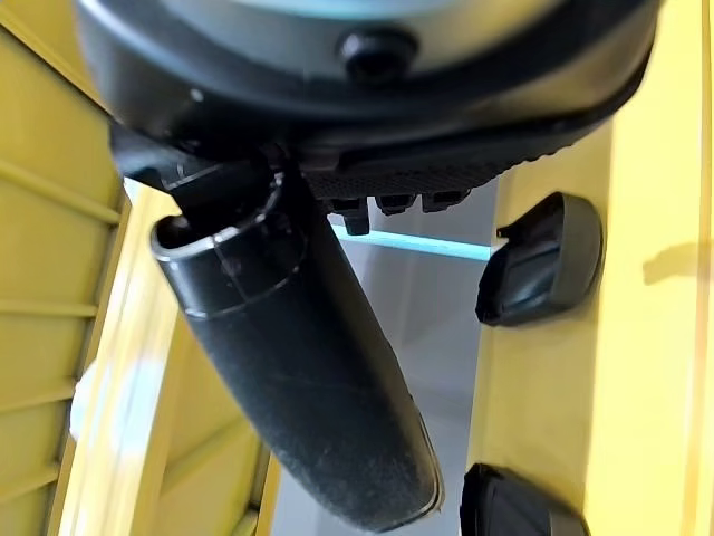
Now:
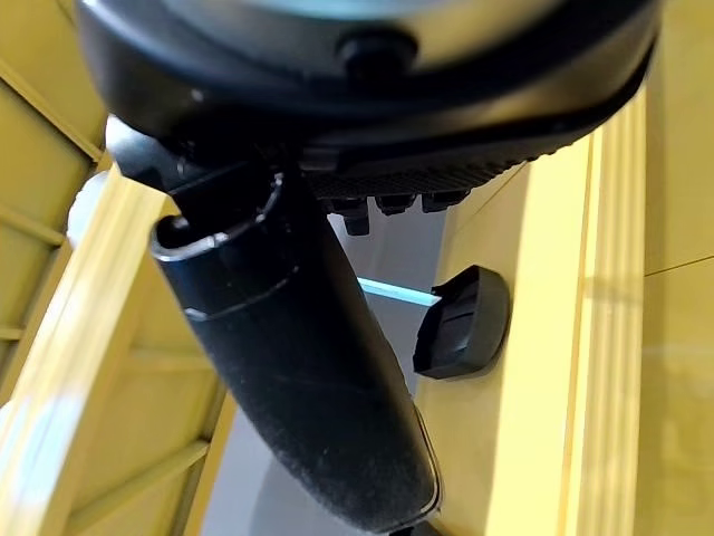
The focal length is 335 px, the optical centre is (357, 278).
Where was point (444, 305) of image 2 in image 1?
[509, 250]
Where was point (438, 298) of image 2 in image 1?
[503, 243]
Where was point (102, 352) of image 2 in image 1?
[174, 313]
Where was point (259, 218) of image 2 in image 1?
on the gripper
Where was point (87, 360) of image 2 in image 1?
[161, 321]
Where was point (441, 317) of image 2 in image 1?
[506, 264]
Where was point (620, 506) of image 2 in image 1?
out of view
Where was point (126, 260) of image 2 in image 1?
hidden
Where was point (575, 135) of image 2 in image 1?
on the gripper
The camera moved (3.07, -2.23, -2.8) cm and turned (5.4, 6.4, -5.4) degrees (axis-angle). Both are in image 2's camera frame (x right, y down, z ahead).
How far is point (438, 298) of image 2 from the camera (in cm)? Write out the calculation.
In image 1: (503, 243)
Lens distortion: small
With the camera's turn undone = (503, 243) rotated by (-5.4, -6.4, 5.4) degrees = (461, 287)
Disparity in x = 461 − 438 = 23 px
Pixels from centre = 461 − 357 = 104 px
Depth = (focal length × move right − pixels from centre × move ahead) / disparity = (335 × 3.07 − 104 × (-2.8)) / 23 = (1028.45 − (-291.2)) / 23 = 1319.65 / 23 = 57.4 cm
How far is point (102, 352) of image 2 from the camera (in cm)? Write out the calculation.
In image 1: (174, 313)
Lens distortion: small
With the camera's turn undone = (174, 313) rotated by (-5.4, -6.4, 5.4) degrees = (115, 328)
Disparity in y = 328 − 352 = -24 px
Pixels from centre = 328 − 278 = 50 px
Depth = (focal length × move down − pixels from centre × move ahead) / disparity = (335 × (-2.23) − 50 × (-2.8)) / (-24) = (-747.05 − (-140)) / (-24) = -607.05 / (-24) = 25.3 cm
